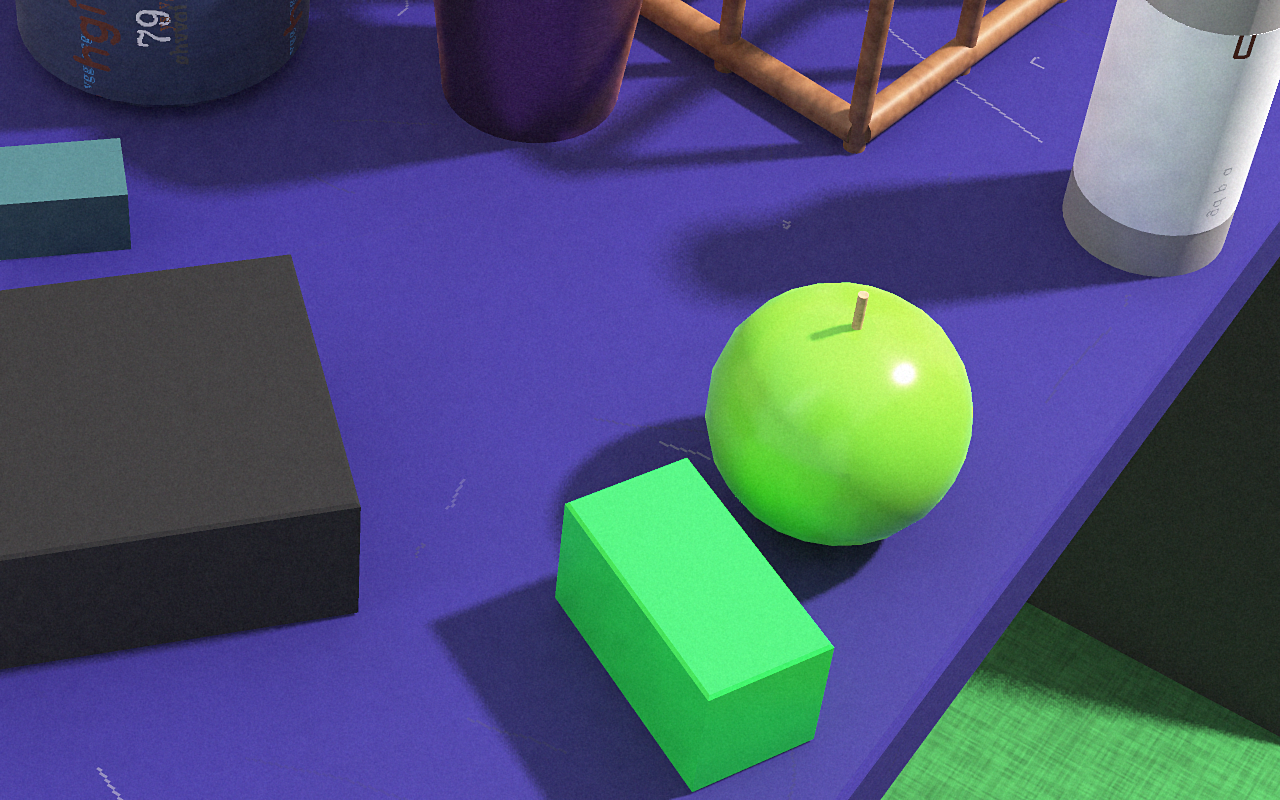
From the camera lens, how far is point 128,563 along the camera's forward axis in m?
0.584

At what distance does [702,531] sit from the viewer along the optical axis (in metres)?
0.599

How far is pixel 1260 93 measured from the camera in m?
0.682

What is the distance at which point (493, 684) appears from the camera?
0.608 meters

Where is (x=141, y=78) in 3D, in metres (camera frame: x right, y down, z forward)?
(-0.132, -0.085, 0.717)

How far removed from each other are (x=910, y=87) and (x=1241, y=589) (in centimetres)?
105.3

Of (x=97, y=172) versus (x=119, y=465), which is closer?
(x=119, y=465)

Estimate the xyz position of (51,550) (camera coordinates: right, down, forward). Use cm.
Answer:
(-12.5, 3.2, 57.4)

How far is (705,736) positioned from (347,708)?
0.082 meters

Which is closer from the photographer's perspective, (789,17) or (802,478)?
(802,478)

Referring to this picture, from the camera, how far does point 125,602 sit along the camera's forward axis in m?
0.593

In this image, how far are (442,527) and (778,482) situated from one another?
0.272 ft

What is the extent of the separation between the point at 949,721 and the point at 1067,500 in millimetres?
1135

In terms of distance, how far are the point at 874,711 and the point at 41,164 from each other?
0.253m

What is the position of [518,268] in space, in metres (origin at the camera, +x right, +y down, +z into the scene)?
(-0.032, -0.034, 0.702)

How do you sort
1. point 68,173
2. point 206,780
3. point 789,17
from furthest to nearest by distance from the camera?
1. point 789,17
2. point 68,173
3. point 206,780

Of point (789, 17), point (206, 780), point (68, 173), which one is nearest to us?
point (206, 780)

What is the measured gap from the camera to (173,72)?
28.22 inches

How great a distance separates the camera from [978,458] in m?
0.669

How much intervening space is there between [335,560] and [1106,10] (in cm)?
32.3

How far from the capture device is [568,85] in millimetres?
721

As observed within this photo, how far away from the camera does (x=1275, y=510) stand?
5.504 ft
